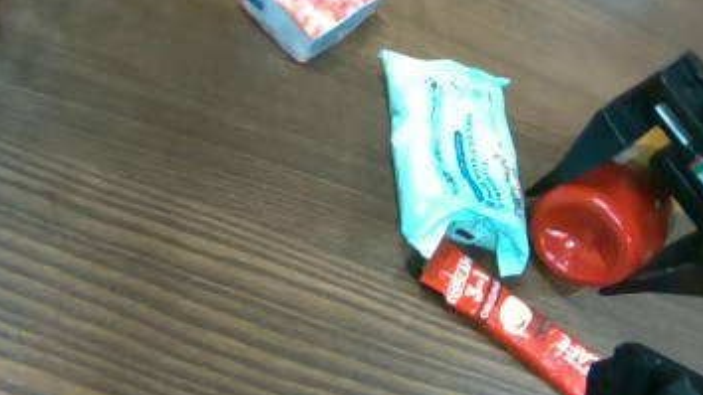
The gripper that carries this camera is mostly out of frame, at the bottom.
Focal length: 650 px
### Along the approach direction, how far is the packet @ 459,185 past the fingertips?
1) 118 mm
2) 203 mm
2

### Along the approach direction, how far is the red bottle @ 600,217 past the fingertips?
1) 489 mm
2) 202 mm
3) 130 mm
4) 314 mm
2

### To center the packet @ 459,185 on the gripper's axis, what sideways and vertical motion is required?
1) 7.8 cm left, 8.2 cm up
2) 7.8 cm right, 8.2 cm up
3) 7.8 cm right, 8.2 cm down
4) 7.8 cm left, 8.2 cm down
3

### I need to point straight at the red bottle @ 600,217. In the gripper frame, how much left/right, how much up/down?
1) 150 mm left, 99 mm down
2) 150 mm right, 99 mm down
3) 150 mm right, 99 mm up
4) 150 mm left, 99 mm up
2

